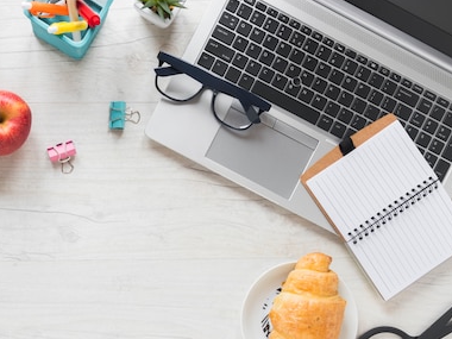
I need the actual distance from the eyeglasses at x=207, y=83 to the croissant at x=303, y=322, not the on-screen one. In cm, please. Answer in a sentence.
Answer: The distance separating the eyeglasses at x=207, y=83 and the croissant at x=303, y=322 is roughly 29.2 centimeters.
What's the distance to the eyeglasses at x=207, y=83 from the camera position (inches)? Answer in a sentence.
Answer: The eyeglasses at x=207, y=83 is at a depth of 46.7 inches.
